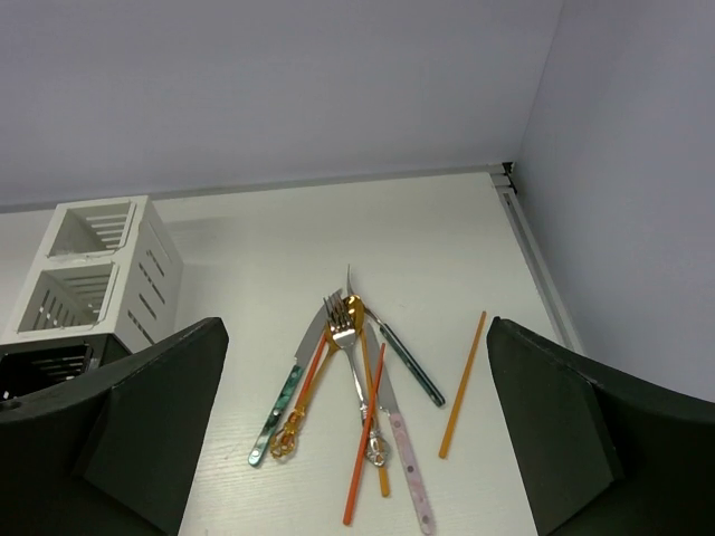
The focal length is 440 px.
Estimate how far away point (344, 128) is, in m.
0.665
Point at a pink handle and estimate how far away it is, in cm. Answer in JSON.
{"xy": [426, 518], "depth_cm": 40.8}
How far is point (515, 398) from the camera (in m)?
0.122
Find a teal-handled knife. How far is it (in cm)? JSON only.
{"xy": [304, 352], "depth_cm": 52.0}
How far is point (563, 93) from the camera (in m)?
0.562
